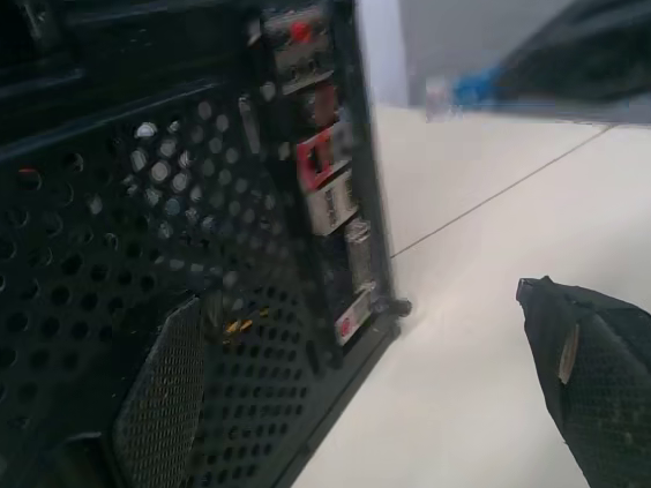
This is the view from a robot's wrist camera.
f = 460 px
1. How much greater is the camera distance to the spot at <528, 64> than to the spot at <623, 372>? Use millimetres.
59 mm
2. What's the camera's distance to the spot at <271, 422>? Use millimetres.
182 mm
3. Where along the depth axis is the spot at <188, 279>, counting from the camera? Use millimetres.
141 mm
4. How far is the spot at <49, 283> from me, looking through this camera? Use millimetres.
107 mm
